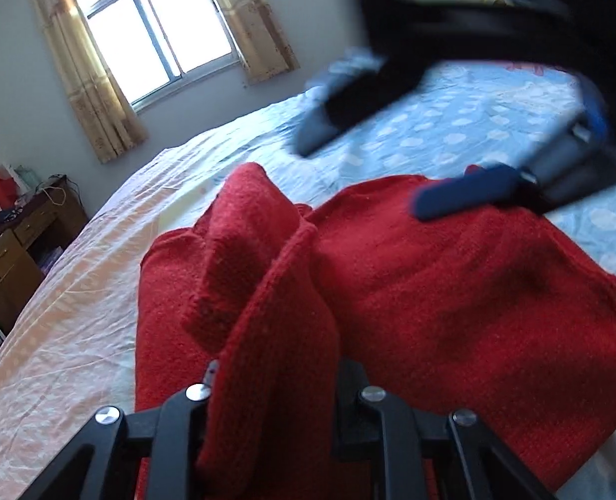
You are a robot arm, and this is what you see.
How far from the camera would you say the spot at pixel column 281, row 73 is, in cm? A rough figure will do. 177 centimeters
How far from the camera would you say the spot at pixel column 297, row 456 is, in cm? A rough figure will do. 8 centimeters
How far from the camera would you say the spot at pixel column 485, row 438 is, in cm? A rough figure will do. 6 centimeters
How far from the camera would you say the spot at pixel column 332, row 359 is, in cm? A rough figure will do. 10 centimeters
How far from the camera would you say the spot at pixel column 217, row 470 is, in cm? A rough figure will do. 6 centimeters
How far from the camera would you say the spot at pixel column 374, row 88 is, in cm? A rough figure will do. 8 centimeters
